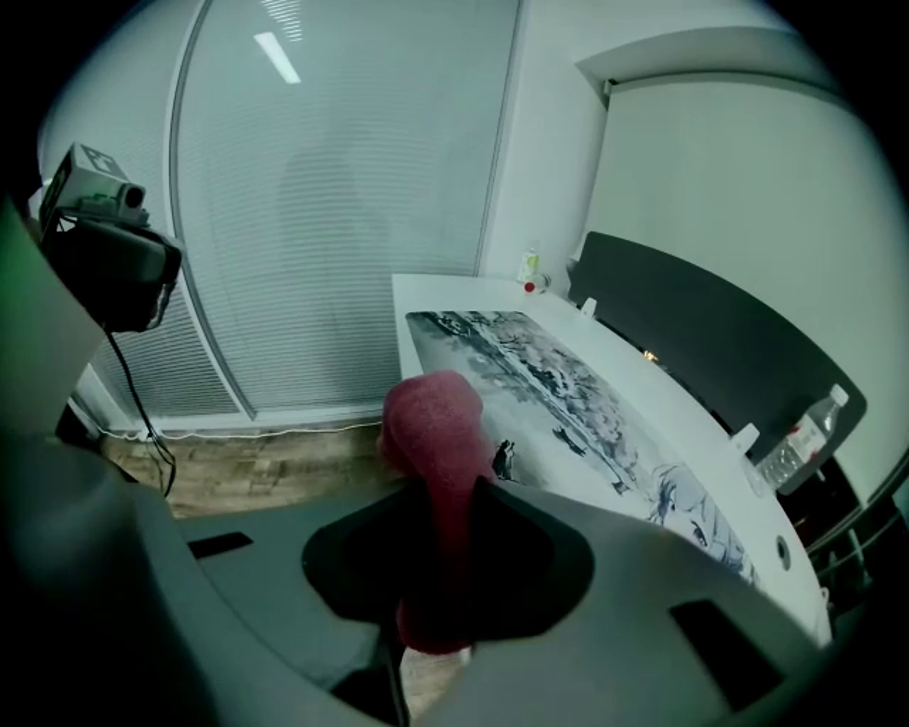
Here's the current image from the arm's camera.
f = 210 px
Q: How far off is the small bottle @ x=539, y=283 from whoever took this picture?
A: The camera is 28.2 inches from the small bottle @ x=539, y=283.
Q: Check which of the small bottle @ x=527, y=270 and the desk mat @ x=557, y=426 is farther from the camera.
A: My answer is the small bottle.
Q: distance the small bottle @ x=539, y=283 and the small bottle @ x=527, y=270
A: Straight line: 3.7 inches.
